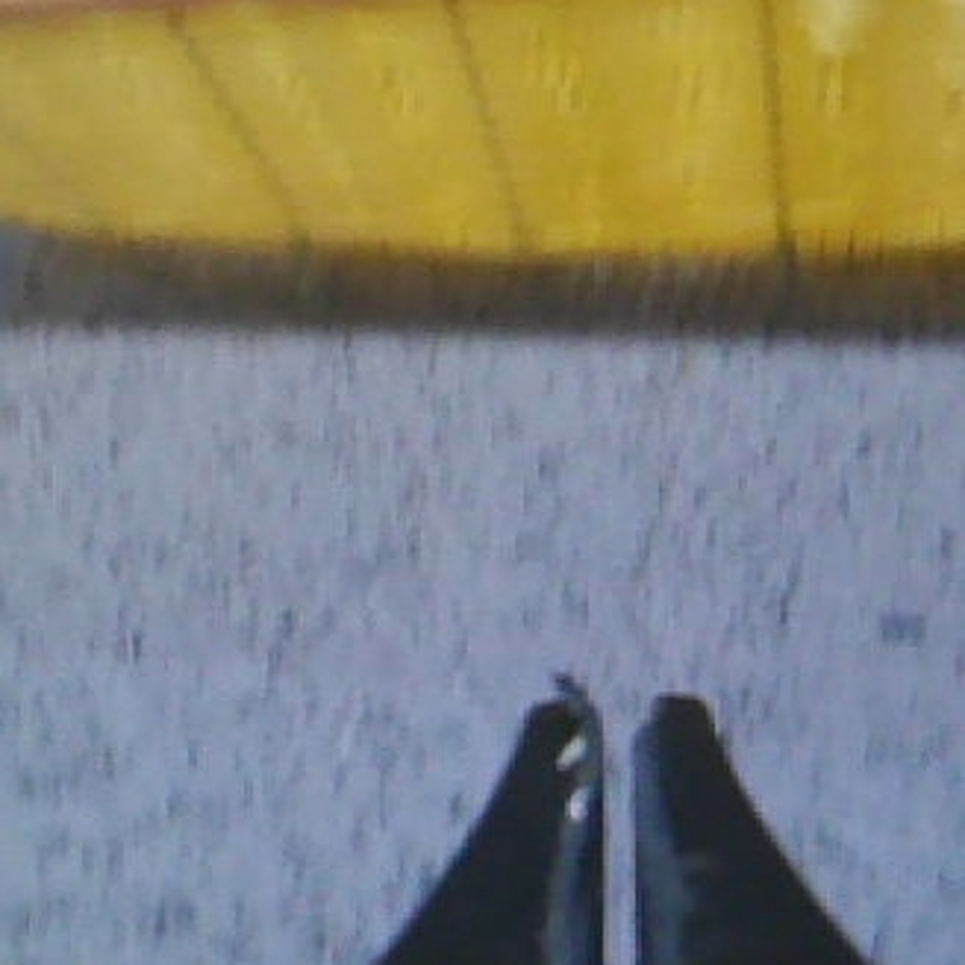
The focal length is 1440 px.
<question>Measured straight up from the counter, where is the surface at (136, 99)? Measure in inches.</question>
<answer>around 1.8 inches</answer>
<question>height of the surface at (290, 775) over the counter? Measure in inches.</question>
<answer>around 0.0 inches</answer>
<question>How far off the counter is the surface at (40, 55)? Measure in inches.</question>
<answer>around 2.2 inches</answer>
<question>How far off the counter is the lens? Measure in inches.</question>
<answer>around 5.5 inches</answer>
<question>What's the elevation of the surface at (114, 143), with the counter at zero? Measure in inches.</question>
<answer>around 1.4 inches</answer>
